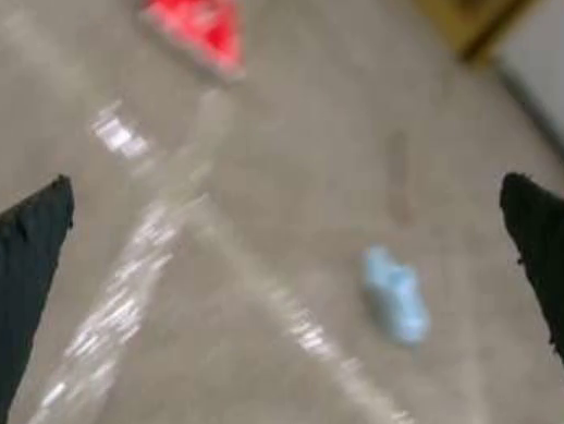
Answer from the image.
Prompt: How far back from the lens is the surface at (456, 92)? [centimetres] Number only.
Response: 168.2

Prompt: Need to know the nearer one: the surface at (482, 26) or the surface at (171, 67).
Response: surface at (171, 67)

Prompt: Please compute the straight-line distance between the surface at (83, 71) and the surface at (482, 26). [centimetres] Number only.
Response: 174.6

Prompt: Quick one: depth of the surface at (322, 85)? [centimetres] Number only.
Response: 101.5

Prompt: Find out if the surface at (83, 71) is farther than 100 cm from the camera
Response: No.

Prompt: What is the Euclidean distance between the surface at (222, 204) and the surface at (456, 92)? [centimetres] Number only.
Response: 124.2

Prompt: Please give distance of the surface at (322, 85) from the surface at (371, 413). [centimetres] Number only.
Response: 51.7

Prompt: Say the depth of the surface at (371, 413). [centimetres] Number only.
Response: 64.8

